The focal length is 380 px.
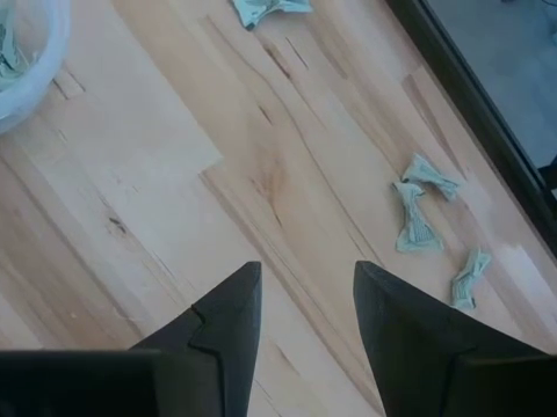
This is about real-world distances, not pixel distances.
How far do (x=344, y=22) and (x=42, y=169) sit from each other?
0.249 meters

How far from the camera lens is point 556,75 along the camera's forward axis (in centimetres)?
232.3

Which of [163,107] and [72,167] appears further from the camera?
[163,107]

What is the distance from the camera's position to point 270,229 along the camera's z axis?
233mm

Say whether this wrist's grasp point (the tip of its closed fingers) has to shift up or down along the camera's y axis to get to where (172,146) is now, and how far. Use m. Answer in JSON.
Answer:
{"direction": "up", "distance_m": 0.055}

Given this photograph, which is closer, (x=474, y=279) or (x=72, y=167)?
(x=72, y=167)

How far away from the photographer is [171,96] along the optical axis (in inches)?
8.83

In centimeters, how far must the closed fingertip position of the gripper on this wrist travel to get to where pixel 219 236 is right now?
11.6

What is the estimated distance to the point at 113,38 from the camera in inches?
8.53

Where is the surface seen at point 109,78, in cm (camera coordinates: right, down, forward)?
(-9.6, -7.4, 21.0)

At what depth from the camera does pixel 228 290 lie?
8.3 cm

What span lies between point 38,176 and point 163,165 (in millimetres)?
61

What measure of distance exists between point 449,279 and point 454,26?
6.920 ft

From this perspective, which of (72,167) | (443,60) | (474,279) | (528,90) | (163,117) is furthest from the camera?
(528,90)

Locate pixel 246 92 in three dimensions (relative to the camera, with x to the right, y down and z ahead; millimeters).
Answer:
(-21, -77, 249)

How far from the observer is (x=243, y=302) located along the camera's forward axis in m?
0.076

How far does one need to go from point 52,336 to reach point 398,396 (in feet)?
0.525

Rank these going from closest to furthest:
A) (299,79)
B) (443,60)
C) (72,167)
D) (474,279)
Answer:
(72,167)
(299,79)
(474,279)
(443,60)

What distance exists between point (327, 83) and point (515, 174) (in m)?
0.204

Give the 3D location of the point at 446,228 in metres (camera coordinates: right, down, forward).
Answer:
(0.134, 0.016, 0.302)

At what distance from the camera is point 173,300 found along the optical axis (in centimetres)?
19.7

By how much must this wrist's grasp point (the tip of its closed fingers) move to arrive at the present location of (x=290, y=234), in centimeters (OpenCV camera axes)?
(-0.1, -0.3, 12.9)

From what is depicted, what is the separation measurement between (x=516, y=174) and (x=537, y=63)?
2.484 m

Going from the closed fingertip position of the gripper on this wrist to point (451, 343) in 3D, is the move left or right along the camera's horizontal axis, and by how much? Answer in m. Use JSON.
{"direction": "right", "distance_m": 0.019}

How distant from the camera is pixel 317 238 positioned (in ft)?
0.808

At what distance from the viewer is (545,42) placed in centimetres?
238.2

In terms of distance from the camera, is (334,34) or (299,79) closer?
(299,79)
